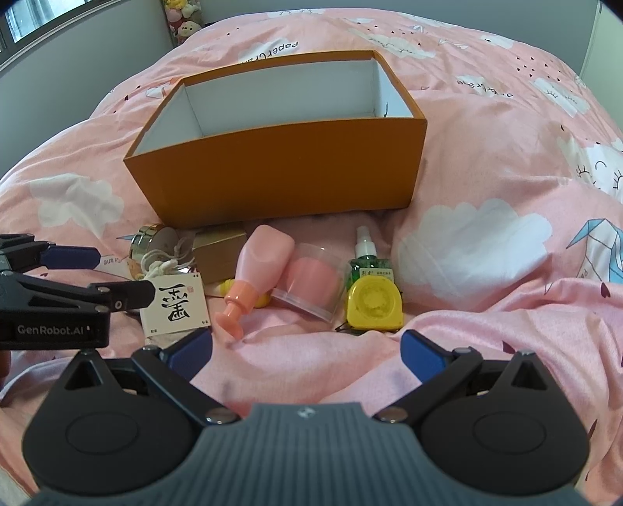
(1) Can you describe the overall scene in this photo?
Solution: An open orange-brown box with a pale interior sits on pink bedding printed with clouds. In front of it is a row of small items, including a pink bottle, a green bottle with a clear cap and a round yellow object. Dark gripper parts with blue pads reach in from the bottom and left edges.
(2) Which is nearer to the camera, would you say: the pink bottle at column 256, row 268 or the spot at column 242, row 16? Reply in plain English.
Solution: It looks like the pink bottle at column 256, row 268 is nearer.
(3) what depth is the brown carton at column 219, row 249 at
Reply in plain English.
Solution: About 28.3 centimetres from the camera.
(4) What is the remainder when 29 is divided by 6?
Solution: The remainder is 5.
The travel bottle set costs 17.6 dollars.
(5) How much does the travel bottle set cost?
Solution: 17.6 dollars
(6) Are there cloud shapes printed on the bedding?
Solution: Yes, the bedding has white cloud shapes printed on it.
